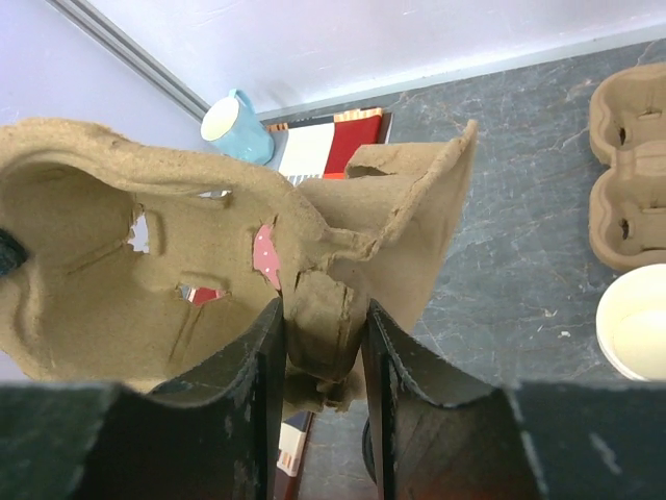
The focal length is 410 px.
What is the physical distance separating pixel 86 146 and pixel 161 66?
2.517 ft

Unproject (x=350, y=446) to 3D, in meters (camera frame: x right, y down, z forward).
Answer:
(0.022, 0.230, 0.477)

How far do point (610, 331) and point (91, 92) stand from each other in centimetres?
77.6

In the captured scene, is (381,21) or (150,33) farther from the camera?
(150,33)

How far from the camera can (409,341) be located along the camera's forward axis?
0.335 feet

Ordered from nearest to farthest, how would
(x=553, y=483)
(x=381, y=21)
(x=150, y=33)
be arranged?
(x=553, y=483), (x=381, y=21), (x=150, y=33)

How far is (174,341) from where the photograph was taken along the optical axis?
153 millimetres

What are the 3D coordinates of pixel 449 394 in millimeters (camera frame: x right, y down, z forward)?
(20, 24, 68)

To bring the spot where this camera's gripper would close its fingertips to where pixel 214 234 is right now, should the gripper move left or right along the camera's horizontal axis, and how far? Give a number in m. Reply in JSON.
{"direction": "left", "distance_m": 0.040}

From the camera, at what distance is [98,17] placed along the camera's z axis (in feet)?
2.15

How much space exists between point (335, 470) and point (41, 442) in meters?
0.51

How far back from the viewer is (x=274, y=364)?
102mm

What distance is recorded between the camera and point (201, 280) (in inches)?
6.22

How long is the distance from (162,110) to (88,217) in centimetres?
73.5

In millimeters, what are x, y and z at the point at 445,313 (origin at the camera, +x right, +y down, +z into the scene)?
(134, 72, 475)

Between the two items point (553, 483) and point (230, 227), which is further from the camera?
point (230, 227)

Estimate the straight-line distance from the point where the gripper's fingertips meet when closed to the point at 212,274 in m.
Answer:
0.05

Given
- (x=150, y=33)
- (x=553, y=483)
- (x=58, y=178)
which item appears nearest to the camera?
(x=553, y=483)

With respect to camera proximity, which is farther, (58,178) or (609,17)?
(609,17)

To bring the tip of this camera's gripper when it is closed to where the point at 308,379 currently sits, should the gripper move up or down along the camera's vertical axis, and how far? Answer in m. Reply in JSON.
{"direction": "down", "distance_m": 0.023}

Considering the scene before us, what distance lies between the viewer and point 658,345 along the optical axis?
0.27 meters

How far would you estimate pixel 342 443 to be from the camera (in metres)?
0.48

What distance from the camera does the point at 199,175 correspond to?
9.9 cm

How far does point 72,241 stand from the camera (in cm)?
13.0

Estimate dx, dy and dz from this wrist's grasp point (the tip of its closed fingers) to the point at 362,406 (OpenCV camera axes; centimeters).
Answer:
(4.0, 16.5, 33.6)

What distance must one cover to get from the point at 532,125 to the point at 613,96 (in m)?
0.10

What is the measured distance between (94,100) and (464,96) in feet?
1.94
